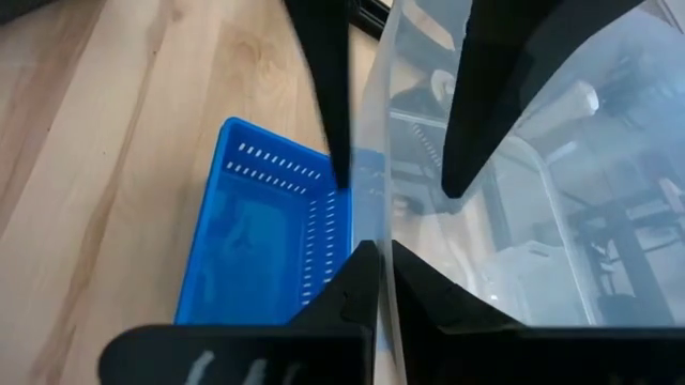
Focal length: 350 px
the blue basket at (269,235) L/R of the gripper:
Left
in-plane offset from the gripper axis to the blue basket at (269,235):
Left 8 cm, down 8 cm
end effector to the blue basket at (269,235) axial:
17 cm
